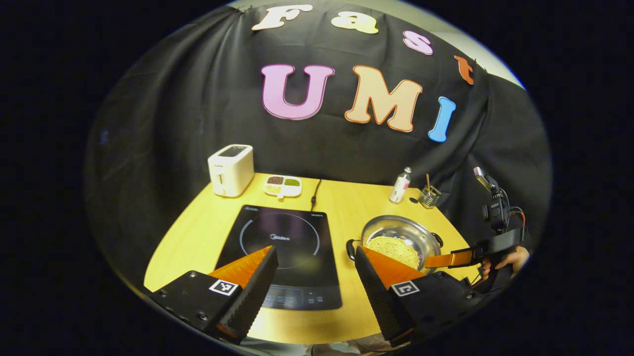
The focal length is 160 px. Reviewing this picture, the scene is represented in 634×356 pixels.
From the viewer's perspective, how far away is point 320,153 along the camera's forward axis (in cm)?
70.3

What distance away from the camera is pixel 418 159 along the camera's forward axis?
70.4cm

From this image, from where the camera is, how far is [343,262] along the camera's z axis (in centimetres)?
36.4

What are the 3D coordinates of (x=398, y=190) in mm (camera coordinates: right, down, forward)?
(358, 50, 628)

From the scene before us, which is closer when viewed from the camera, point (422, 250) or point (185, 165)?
point (422, 250)

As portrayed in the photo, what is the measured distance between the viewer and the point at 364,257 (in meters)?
0.12

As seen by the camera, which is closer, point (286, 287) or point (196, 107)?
point (286, 287)

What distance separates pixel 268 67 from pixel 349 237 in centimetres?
83.1

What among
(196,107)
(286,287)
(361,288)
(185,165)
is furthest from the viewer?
(185,165)

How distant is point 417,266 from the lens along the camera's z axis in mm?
337

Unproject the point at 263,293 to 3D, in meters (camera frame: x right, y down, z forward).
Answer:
(-0.040, 0.097, 0.085)

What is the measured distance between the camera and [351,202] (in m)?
0.65

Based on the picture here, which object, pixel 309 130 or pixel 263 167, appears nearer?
pixel 309 130

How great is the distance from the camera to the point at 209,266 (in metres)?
0.26

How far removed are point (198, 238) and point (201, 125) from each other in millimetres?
616

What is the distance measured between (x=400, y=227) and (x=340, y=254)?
0.22m

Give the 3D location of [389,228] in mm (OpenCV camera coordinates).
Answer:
(229, 174, 448)

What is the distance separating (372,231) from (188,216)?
0.59 metres

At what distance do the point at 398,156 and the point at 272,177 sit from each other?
62.1 cm

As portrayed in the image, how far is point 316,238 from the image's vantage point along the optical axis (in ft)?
1.27

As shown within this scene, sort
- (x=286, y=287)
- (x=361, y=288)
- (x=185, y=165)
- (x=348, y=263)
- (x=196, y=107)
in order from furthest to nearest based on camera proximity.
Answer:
(x=185, y=165) > (x=196, y=107) > (x=348, y=263) > (x=361, y=288) > (x=286, y=287)

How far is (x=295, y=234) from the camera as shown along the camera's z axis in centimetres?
38.7

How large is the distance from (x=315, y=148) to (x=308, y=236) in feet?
1.47
